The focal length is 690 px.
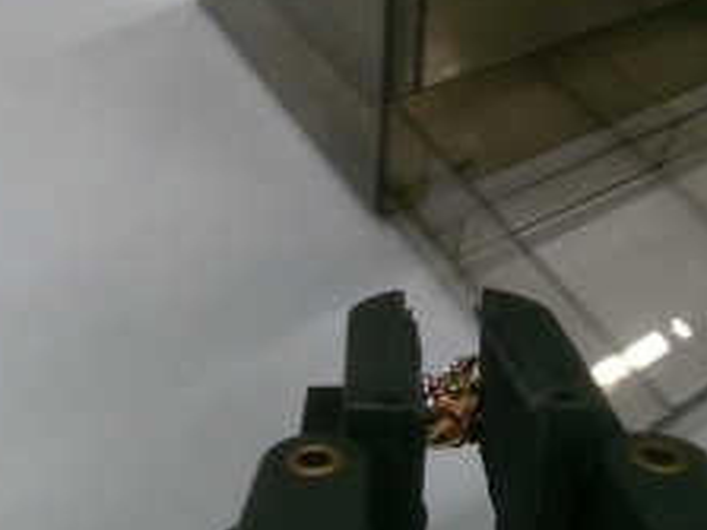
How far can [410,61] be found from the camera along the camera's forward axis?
0.155 m

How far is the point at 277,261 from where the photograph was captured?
0.180m

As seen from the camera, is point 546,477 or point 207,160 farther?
point 207,160

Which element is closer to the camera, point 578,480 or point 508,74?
point 578,480

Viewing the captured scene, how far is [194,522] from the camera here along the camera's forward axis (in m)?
0.136

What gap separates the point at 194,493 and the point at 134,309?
0.169 feet

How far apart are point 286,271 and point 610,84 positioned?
0.358 feet

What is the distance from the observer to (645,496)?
0.061 meters

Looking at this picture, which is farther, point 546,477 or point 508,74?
point 508,74

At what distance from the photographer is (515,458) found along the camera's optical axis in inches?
3.08

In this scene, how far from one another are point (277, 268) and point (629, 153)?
113 mm

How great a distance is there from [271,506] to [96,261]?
5.27 inches

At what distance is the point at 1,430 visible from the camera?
149 mm

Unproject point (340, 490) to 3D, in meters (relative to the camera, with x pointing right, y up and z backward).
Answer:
(-0.001, -0.021, -0.064)

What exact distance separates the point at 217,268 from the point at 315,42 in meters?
0.063

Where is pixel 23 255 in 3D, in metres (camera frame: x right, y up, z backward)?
(-0.086, 0.002, -0.181)

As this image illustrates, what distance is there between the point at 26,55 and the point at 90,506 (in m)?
0.164

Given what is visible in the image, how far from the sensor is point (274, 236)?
0.186 meters

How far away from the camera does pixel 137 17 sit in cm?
25.3

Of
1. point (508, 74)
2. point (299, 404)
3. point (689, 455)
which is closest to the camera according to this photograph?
point (689, 455)

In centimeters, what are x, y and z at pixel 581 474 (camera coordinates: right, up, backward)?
(2.4, -2.2, -7.1)

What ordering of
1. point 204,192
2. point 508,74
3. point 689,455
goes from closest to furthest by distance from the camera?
point 689,455 → point 508,74 → point 204,192

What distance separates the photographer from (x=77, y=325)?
167 millimetres
